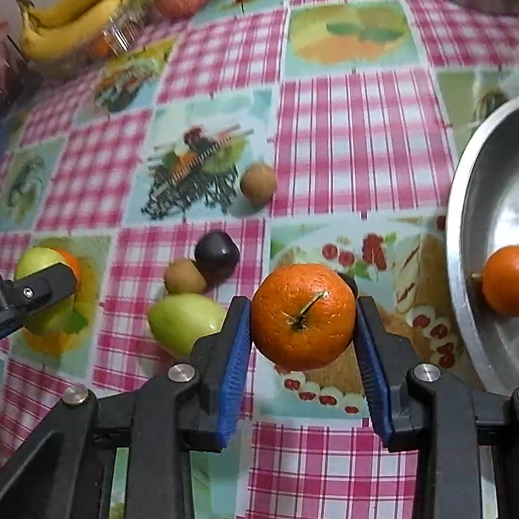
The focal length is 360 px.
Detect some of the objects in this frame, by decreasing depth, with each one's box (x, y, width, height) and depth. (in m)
1. small brown longan: [240, 162, 37, 45]; 0.210 m
2. small brown longan: [164, 258, 43, 37]; 0.192 m
3. green fruit: [147, 294, 80, 64]; 0.166 m

